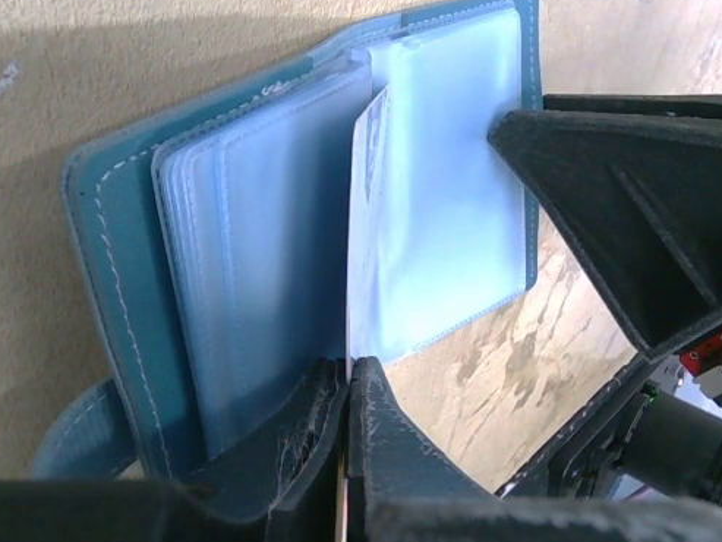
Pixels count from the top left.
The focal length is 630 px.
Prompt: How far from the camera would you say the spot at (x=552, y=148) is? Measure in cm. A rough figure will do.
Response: 18

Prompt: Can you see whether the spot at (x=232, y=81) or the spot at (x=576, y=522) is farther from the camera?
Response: spot at (x=232, y=81)

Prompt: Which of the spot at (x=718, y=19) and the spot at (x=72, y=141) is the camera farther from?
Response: spot at (x=718, y=19)

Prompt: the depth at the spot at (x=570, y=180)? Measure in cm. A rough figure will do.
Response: 18

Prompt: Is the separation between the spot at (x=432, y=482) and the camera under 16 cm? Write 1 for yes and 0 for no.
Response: 1

